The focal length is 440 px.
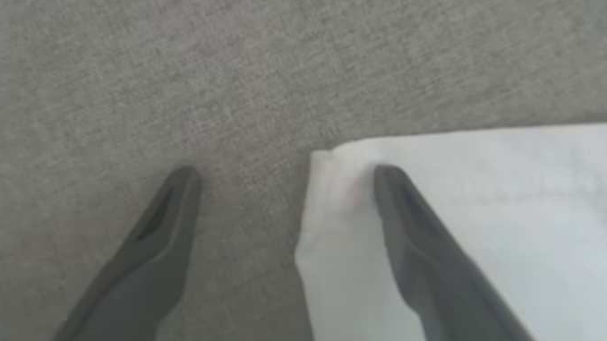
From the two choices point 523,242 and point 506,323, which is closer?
point 506,323

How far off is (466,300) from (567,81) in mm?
65

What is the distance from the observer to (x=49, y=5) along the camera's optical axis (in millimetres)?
99

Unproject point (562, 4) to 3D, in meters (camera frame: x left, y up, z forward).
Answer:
(-0.061, 0.039, 0.101)

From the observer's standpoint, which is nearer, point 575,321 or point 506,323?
point 506,323

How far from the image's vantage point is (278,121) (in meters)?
0.101

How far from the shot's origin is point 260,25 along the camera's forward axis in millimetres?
101

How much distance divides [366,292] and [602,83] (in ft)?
0.243

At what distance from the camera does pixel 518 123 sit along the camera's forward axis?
0.103 meters

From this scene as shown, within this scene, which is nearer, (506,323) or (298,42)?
(506,323)

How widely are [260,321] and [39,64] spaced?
0.259 ft

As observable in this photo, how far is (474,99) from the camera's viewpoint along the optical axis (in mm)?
102

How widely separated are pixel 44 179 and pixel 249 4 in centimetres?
6.2

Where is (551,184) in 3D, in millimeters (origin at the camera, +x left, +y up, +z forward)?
(-59, -3, 105)

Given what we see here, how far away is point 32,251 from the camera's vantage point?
0.332ft

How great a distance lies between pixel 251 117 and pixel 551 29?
7.3 cm

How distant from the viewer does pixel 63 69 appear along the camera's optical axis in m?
0.099

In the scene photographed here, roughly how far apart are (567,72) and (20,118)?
0.419 feet

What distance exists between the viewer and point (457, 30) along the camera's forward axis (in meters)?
0.101

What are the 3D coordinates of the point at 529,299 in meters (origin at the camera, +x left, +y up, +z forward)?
(-0.053, -0.030, 0.105)

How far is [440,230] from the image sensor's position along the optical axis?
0.270 ft
